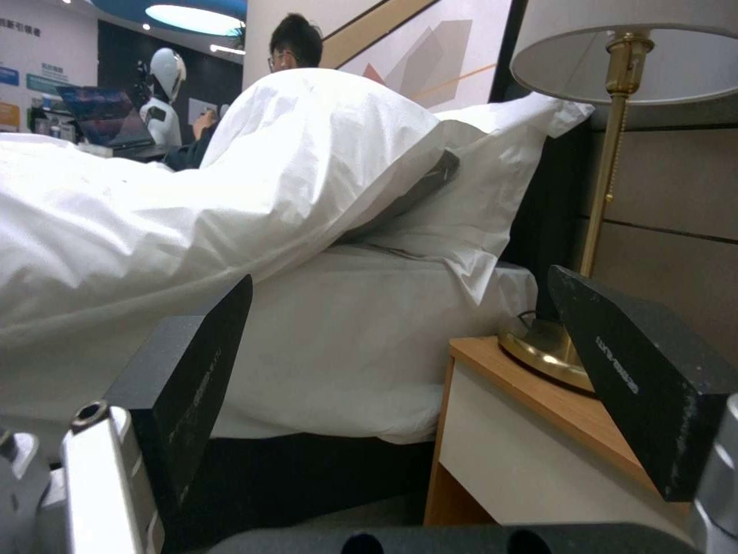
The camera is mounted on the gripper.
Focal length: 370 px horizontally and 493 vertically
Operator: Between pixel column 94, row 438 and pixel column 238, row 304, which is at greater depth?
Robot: Pixel column 238, row 304.
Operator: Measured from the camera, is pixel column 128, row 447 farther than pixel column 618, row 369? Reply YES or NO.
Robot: NO.
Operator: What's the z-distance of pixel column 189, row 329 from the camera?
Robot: 9.3 cm.
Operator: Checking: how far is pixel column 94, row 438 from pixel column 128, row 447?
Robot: 0.6 cm.
